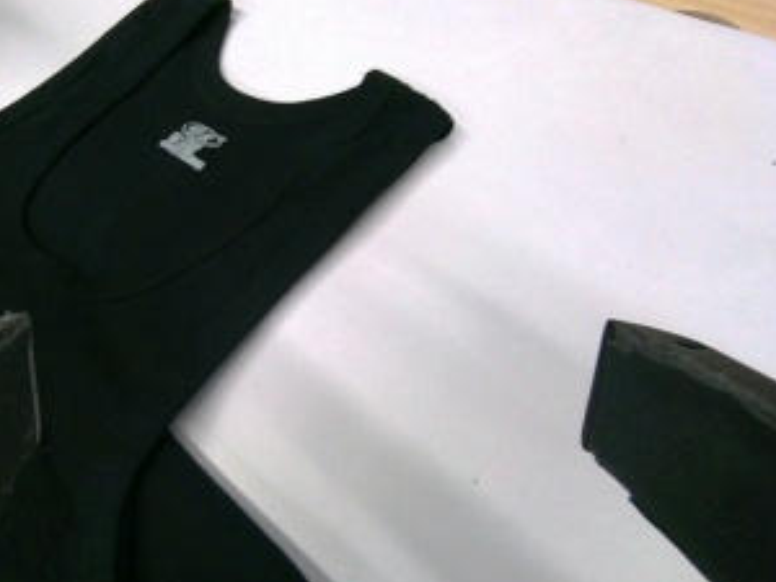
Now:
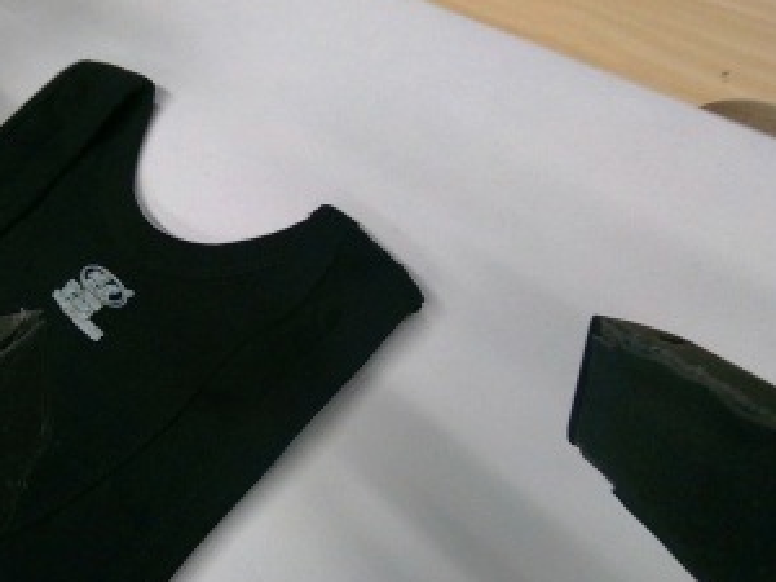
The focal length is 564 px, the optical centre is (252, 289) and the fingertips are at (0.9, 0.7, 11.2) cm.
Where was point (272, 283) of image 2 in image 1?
[337, 122]
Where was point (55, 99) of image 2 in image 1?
[150, 13]
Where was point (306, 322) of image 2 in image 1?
[365, 144]
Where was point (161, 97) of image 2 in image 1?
[236, 14]
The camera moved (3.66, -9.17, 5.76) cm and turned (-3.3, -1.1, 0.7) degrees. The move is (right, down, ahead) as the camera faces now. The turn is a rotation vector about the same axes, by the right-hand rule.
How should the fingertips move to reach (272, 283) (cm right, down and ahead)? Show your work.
Same point in image 1: (337, 122)
Lens distortion: small
With the camera's turn undone = (337, 122) rotated by (3.3, 1.1, -0.7) degrees = (348, 84)
Shift in y = 84 - 283 = -199 px
Pixels from centre = 84 - 289 = -205 px
Depth = (focal length * move down - pixels from centre * move ahead) / shift = (564 * (-9.17) - (-205) * 5.76) / (-199) = (-5171.88 - (-1180.8)) / (-199) = -3991.08 / (-199) = 20.1 cm
Right of the camera = (x - centre x) * depth / focal length = (272 - 252) * 20.1 / 564 = 0.7 cm
Down from the camera = (y - centre y) * depth / focal length = (283 - 289) * 20.1 / 564 = -0.2 cm
From the fingertips = (right, down, depth) - fingertips = (0.7, -0.2, 20.1) - (0.9, 0.7, 11.2) = (-0.2, -0.9, 8.9) cm
Is that point where the fingertips would close? no
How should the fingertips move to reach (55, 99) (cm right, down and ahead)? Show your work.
Same point in image 1: (150, 13)
Lens distortion: small
With the camera's turn undone = (150, 13) rotated by (3.3, 1.1, -0.7) degrees = (155, -26)
Shift in y = -26 - 99 = -125 px
Pixels from centre = -26 - 289 = -315 px
Depth = (focal length * move down - pixels from centre * move ahead) / shift = (564 * (-9.17) - (-315) * 5.76) / (-125) = (-5171.88 - (-1814.4)) / (-125) = -3357.48 / (-125) = 26.9 cm
Right of the camera = (x - centre x) * depth / focal length = (55 - 252) * 26.9 / 564 = -9.4 cm
Down from the camera = (y - centre y) * depth / focal length = (99 - 289) * 26.9 / 564 = -9.1 cm
From the fingertips = (right, down, depth) - fingertips = (-9.4, -9.1, 26.9) - (0.9, 0.7, 11.2) = (-10.3, -9.8, 15.7) cm
Is that point where the fingertips would close? no
